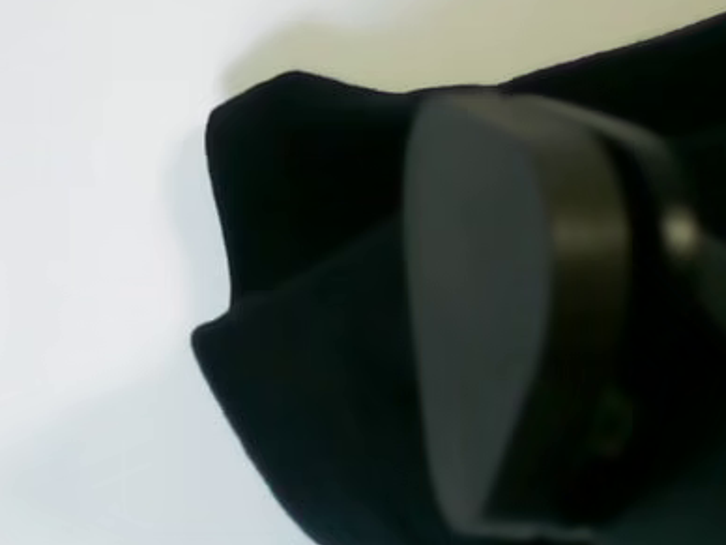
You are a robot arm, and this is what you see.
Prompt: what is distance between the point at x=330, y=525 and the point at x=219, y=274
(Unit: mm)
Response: 62 millimetres

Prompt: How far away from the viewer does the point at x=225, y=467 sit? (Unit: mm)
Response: 228 millimetres

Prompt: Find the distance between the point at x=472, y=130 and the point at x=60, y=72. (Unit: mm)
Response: 186 millimetres

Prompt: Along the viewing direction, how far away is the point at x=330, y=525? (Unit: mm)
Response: 216 millimetres

